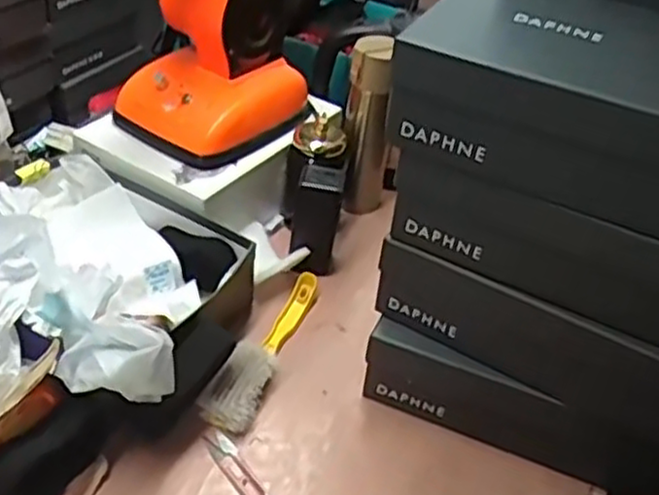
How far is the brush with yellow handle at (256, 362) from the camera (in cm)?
84.8
